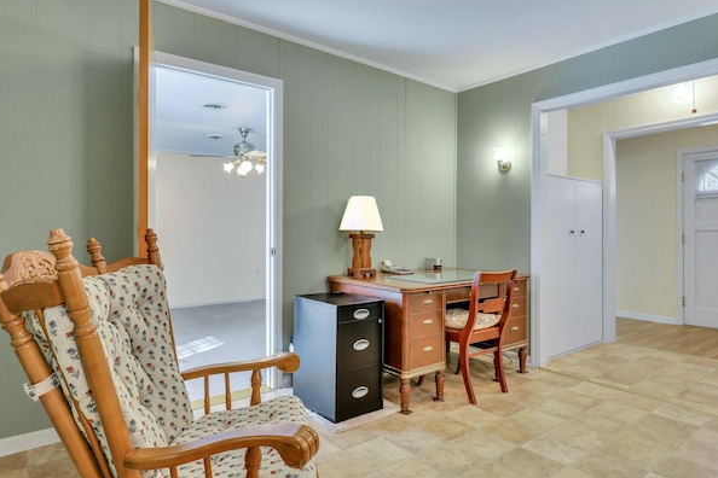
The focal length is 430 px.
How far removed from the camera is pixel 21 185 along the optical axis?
7.39 feet

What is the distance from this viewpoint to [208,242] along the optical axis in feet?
23.4

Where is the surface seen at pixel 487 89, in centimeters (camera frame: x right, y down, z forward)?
(123, -143, 417)

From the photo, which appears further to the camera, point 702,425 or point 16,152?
point 702,425

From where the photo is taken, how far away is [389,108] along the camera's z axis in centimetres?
389

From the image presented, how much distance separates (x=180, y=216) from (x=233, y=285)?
1.45 meters

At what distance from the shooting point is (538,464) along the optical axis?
219 cm

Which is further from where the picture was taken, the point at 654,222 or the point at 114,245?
the point at 654,222

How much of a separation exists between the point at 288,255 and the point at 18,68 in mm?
1918

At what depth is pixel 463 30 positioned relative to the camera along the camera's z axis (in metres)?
3.14

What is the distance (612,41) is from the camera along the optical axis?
11.0ft

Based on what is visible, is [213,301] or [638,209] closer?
[638,209]

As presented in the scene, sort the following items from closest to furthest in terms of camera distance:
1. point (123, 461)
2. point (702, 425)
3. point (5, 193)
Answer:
point (123, 461)
point (5, 193)
point (702, 425)

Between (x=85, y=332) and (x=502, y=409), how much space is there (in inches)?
102

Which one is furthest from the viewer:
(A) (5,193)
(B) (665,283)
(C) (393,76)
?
(B) (665,283)

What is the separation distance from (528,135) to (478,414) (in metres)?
2.41

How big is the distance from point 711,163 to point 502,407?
4425 millimetres

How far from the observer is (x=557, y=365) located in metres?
3.81

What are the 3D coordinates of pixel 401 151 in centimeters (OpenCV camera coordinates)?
(39, -80, 398)

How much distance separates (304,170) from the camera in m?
3.33

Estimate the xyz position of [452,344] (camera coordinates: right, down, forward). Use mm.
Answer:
(912, 1033, 4274)

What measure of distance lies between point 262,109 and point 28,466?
371cm

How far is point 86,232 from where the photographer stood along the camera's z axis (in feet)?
8.01
